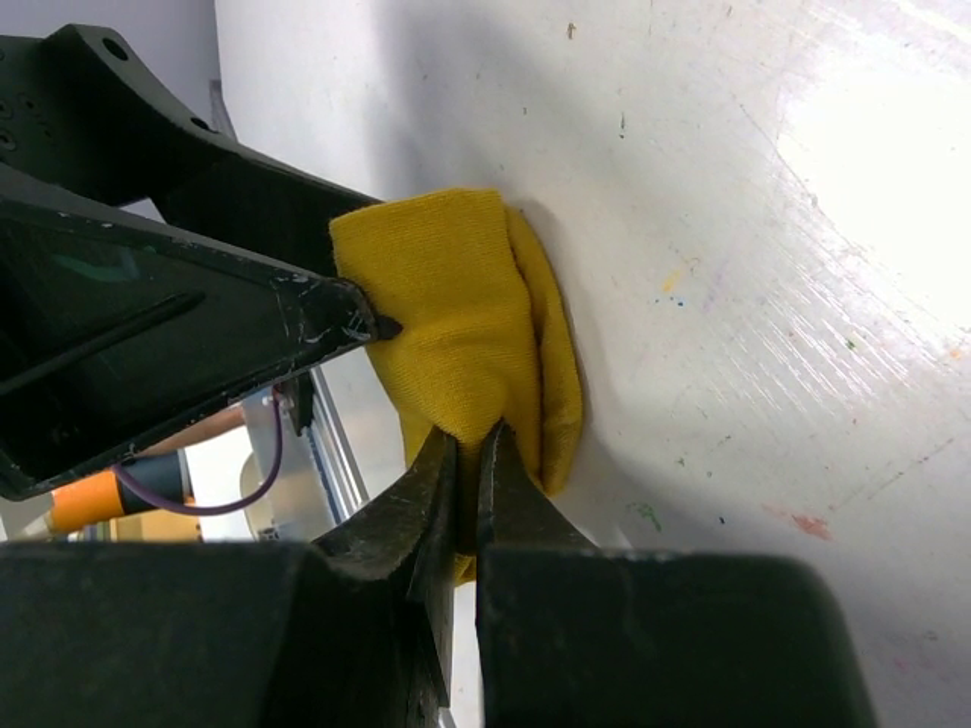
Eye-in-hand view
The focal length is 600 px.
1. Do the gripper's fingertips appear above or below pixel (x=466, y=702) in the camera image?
The gripper's fingertips appear above pixel (x=466, y=702) in the camera image.
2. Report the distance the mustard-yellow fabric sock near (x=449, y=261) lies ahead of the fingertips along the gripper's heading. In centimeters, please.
Close to 2.2 centimeters.
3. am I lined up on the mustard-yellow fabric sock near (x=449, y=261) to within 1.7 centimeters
no
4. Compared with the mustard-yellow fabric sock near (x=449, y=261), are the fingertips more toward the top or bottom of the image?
The fingertips are closer to the bottom edge than the mustard-yellow fabric sock near (x=449, y=261).
